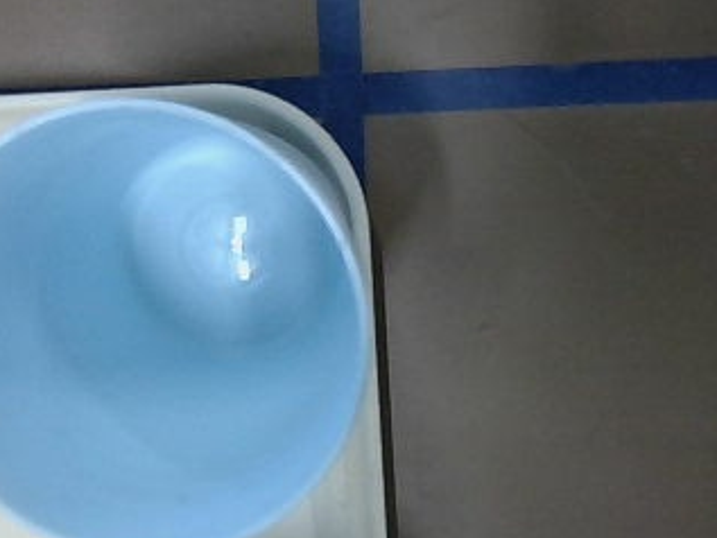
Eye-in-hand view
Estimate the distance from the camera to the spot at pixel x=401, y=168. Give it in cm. Along the camera's viewing axis, the spot at pixel x=401, y=168 is 24.8 cm out.
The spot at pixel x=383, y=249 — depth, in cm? The spot at pixel x=383, y=249 sits 25.3 cm from the camera.
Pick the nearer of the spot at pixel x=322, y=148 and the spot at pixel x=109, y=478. Between the spot at pixel x=322, y=148 and the spot at pixel x=109, y=478, the lens is nearest to the spot at pixel x=109, y=478.
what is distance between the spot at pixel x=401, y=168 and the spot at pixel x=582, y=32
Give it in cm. Measured in 3D, the distance from the spot at pixel x=401, y=168 to the spot at pixel x=582, y=32 is 5.3 cm.
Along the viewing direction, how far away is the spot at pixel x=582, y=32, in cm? The distance from the camera to the spot at pixel x=582, y=32 is 23.9 cm.
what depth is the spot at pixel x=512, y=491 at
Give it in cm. Measured from the camera, the spot at pixel x=512, y=491 is 26.4 cm away.
